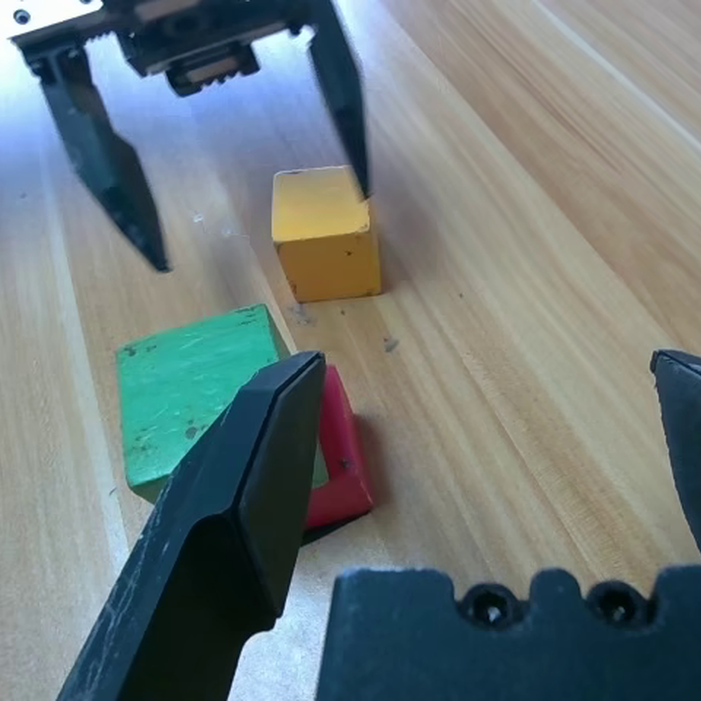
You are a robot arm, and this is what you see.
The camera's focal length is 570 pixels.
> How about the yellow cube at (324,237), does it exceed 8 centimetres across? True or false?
False
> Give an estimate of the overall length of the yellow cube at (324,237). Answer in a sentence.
Based on the photo, the length of the yellow cube at (324,237) is estimated at 5.5 centimetres.
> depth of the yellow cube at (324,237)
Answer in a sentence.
The depth of the yellow cube at (324,237) is 22.3 centimetres.
